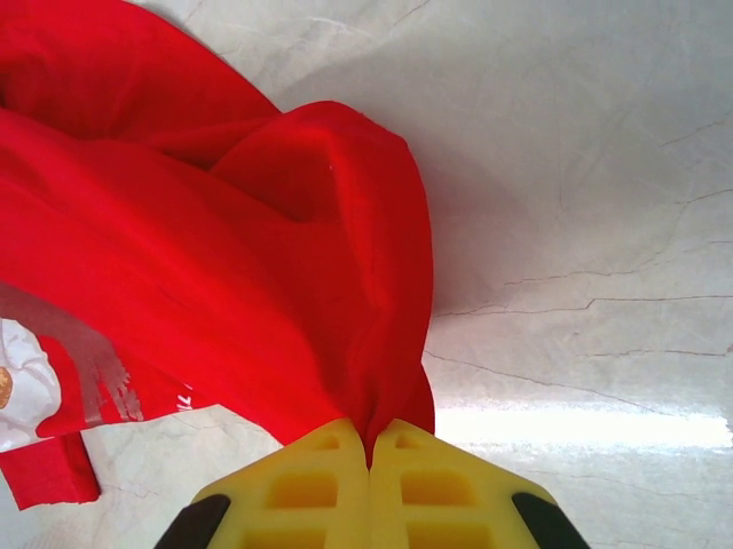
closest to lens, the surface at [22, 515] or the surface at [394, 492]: the surface at [394, 492]
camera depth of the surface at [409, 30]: 5.5 in
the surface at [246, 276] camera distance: 5.4 in
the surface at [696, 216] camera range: 4.5 in
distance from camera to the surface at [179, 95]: 7.6 in
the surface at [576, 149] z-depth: 4.9 in
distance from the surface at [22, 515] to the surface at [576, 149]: 24.0 in
